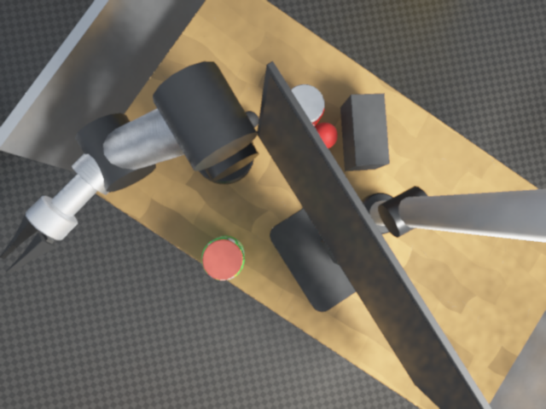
the monitor seen at (352,251)-the box seen at (364,132) closer to camera	the monitor
sensor-to-ball seen at (327,133) distance	0.873 m
the jar seen at (223,257) depth value	0.770 m
